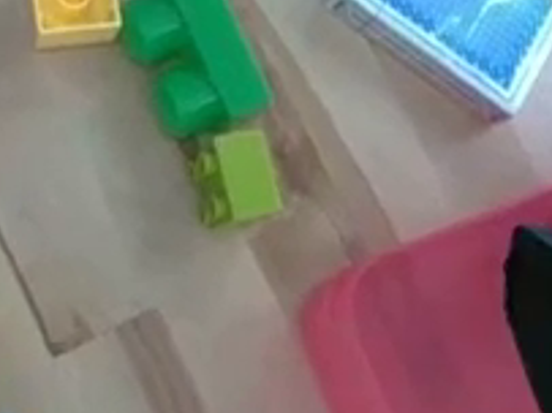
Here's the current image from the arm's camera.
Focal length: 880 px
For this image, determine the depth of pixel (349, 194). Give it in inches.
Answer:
~14.7 inches
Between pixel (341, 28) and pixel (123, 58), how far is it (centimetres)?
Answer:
~9.6 centimetres
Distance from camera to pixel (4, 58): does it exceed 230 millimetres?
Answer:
yes
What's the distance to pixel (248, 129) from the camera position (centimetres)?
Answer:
~36.2 centimetres
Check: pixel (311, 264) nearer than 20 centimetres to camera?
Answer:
no
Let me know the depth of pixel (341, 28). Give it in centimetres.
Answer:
~38.3 centimetres
